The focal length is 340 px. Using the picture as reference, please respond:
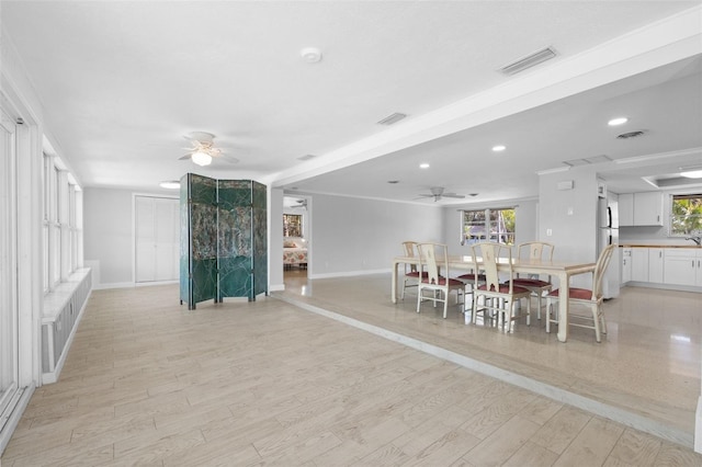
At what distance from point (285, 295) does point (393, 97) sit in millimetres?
4262

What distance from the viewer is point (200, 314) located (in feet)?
16.5

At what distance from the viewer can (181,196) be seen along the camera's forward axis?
562 cm

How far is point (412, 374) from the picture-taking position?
285 centimetres

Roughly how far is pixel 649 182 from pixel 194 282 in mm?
8291

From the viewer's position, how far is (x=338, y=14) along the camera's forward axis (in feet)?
6.06

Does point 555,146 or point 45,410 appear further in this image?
point 555,146

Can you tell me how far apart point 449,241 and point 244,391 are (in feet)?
33.9

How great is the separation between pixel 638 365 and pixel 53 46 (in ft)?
16.1

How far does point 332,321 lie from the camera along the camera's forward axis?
4.58m

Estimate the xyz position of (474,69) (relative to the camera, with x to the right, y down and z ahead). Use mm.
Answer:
(882, -1172, 2416)

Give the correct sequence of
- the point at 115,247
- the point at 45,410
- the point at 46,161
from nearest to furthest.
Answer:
the point at 45,410 < the point at 46,161 < the point at 115,247

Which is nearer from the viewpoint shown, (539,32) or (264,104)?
(539,32)

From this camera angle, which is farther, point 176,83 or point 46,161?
point 46,161

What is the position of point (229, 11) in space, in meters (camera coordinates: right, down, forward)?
(-0.65, -1.20, 1.82)

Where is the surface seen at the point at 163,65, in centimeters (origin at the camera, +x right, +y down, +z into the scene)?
(-131, -118, 237)

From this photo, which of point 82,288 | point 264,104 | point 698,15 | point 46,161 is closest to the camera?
point 698,15

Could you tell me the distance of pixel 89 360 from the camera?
10.4 feet

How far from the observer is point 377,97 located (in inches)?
114

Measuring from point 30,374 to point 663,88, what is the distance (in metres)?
5.37

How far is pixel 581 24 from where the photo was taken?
6.25 feet

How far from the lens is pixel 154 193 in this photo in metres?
7.96

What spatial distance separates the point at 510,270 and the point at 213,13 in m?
3.66
